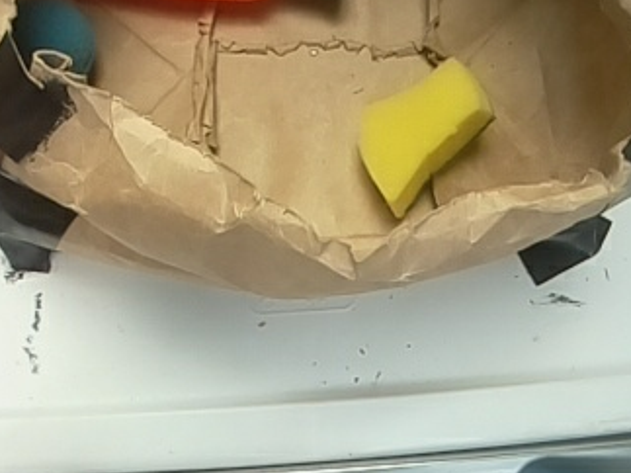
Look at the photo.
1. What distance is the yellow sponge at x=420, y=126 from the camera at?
Around 26.3 cm
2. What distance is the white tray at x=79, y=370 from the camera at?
Around 28.5 cm
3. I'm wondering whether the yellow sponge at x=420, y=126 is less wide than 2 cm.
Nope
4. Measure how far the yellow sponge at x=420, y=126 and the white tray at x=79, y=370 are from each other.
Around 18.0 cm
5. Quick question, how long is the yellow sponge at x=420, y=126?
Around 5.6 cm
